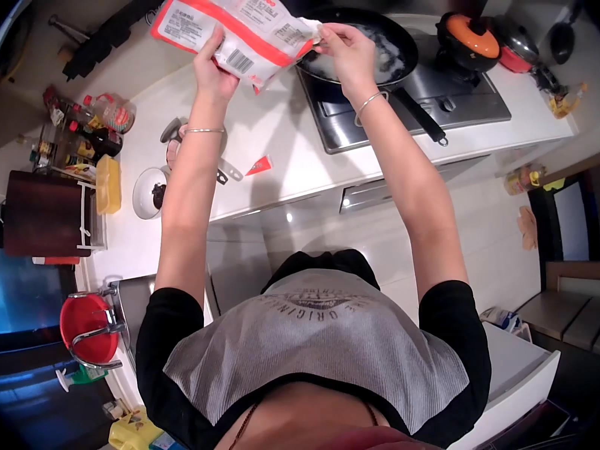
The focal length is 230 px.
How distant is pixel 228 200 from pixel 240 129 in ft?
0.691

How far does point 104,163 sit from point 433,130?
102.2 cm

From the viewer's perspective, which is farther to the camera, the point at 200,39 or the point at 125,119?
the point at 125,119

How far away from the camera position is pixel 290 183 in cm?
57.6

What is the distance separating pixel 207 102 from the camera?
0.283 m

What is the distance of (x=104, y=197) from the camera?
23.59 inches

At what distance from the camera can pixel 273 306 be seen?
265 millimetres

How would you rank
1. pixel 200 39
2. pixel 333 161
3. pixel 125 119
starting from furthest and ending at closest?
pixel 125 119 > pixel 333 161 > pixel 200 39

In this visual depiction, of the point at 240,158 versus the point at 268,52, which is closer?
the point at 268,52

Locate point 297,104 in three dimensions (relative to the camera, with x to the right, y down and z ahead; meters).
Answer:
(-0.006, -0.342, 0.594)

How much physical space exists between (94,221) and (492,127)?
150.7 centimetres

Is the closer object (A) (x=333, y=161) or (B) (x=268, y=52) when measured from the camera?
(B) (x=268, y=52)

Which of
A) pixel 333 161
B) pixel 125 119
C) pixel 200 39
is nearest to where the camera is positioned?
pixel 200 39

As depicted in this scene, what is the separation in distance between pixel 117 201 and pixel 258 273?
0.890 m

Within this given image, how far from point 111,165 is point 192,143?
67.9 centimetres

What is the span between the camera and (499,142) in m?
0.487

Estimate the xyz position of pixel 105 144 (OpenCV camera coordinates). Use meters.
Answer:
(-0.762, -0.305, 0.617)

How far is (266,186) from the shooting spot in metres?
0.586

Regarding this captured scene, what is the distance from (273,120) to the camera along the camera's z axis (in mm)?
598

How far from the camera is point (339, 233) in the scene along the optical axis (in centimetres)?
139.1

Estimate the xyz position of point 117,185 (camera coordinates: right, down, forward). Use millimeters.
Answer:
(-699, -144, 668)

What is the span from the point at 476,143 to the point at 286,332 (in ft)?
2.270

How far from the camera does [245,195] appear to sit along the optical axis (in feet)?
1.949
